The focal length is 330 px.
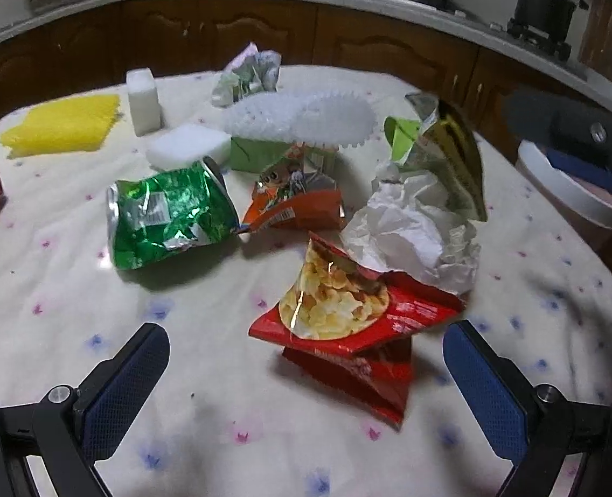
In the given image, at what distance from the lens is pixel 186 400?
140 mm

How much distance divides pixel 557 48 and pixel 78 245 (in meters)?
1.251

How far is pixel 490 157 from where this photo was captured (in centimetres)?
34.3

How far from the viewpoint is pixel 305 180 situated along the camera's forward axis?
212mm

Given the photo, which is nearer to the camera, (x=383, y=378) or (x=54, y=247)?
(x=383, y=378)

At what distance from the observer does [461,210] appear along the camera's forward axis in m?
0.177

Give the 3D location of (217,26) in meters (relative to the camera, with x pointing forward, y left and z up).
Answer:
(0.911, 0.301, 0.744)

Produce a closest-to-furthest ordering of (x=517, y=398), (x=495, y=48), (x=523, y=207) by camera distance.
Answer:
(x=517, y=398) < (x=523, y=207) < (x=495, y=48)

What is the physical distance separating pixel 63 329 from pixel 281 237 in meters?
0.152

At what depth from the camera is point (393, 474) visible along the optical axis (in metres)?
0.124

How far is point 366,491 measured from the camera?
11.9 cm

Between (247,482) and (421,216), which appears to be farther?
(421,216)

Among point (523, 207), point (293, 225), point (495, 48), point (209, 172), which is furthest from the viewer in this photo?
point (495, 48)

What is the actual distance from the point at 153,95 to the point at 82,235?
0.530ft

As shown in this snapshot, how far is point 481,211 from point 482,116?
807mm

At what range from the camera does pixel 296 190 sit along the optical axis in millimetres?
209

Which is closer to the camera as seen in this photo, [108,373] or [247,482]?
[108,373]

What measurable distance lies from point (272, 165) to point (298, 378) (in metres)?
0.134

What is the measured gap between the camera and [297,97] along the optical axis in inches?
7.24

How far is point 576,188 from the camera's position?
0.295 metres

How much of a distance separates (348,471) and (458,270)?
110 millimetres

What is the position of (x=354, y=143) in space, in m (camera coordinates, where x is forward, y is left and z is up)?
(0.190, -0.029, 0.062)

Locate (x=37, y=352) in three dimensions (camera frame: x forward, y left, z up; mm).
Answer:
(137, 152, -62)
